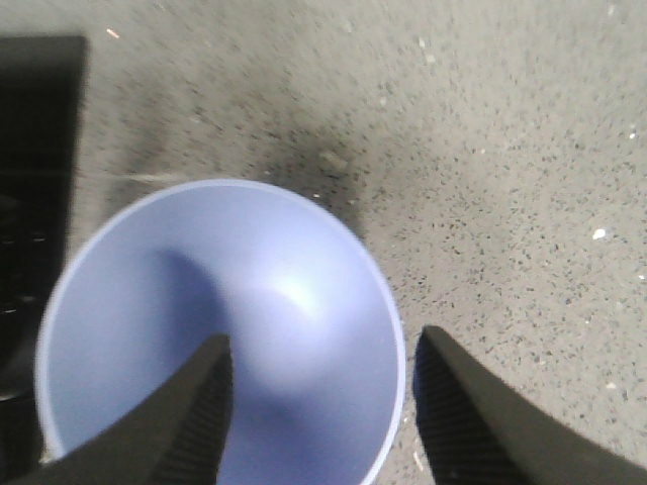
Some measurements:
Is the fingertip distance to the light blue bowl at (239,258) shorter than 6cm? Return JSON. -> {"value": false}
